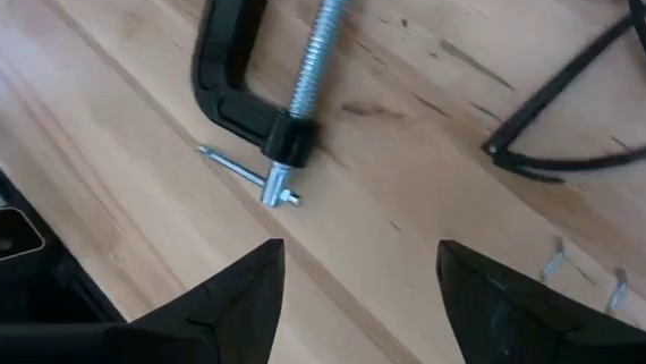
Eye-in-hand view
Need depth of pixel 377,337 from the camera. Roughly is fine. Looks like 0.18 metres.
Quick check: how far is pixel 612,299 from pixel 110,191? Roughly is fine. Roughly 0.28 metres.
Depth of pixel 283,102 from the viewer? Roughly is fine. Looks like 0.19 metres.
